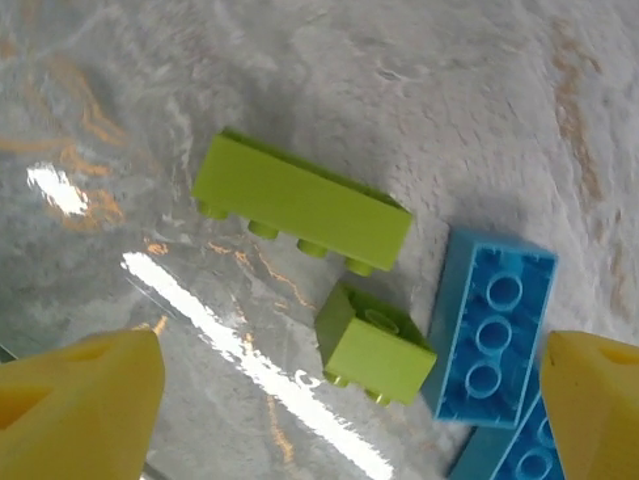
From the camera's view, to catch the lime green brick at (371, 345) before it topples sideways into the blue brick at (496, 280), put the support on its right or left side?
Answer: Right.
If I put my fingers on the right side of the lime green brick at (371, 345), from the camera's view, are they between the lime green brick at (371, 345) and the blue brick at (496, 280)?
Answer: Yes.
